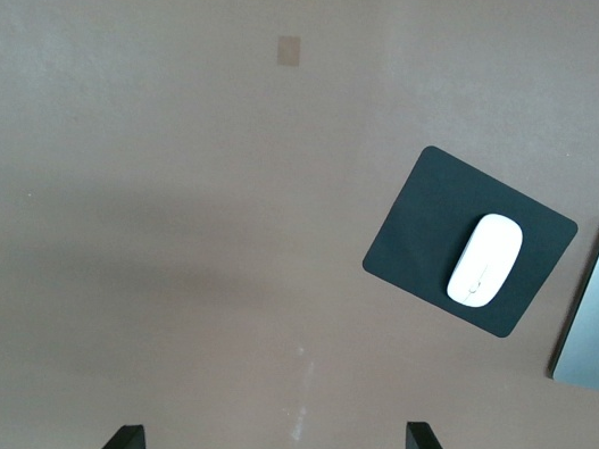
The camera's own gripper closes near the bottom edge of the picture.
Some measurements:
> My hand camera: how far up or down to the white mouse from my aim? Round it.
Up 0.05 m.
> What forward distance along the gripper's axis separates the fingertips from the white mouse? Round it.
0.34 m.
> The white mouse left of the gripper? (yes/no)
No.
